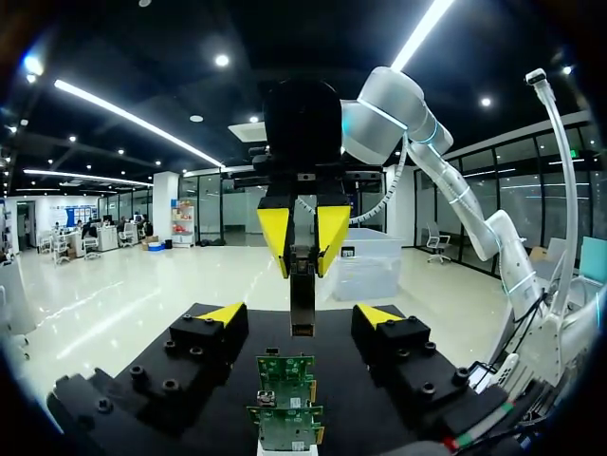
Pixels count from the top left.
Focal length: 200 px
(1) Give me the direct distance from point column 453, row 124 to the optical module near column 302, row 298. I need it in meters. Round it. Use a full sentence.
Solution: The Euclidean distance from point column 453, row 124 to the optical module near column 302, row 298 measures 4.1 metres.
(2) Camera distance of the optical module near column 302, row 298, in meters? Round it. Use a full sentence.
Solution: Along the camera's viewing axis, the optical module near column 302, row 298 is 0.1 metres out.
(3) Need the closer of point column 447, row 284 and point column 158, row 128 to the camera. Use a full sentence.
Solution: Between point column 447, row 284 and point column 158, row 128, the one that comes first in depth is point column 158, row 128.
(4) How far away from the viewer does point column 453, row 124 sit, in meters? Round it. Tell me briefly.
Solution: The depth at point column 453, row 124 is 2.5 metres.
